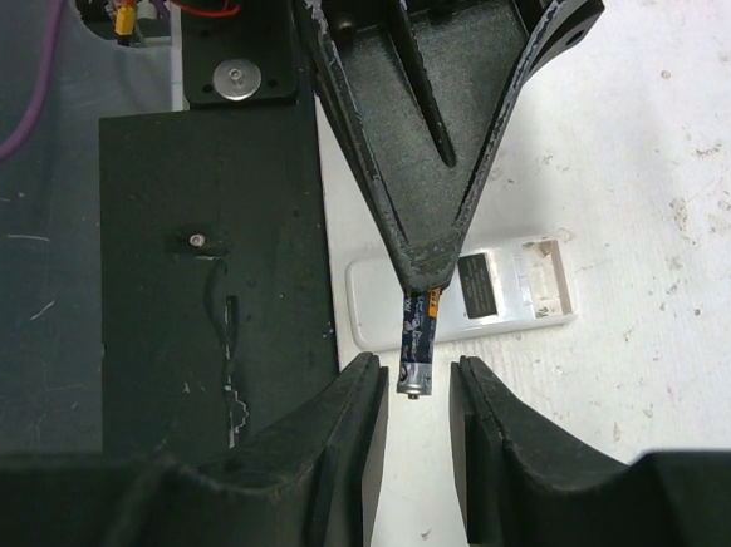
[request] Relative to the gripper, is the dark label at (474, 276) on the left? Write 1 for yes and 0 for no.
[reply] 0
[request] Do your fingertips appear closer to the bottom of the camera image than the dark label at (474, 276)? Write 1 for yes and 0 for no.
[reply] 1.
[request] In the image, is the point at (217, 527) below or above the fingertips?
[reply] In the image, the point at (217, 527) is below the fingertips.
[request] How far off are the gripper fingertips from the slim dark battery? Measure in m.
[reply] It's 0.018 meters.
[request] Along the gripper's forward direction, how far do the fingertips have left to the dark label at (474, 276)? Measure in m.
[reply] The dark label at (474, 276): 0.131 meters.
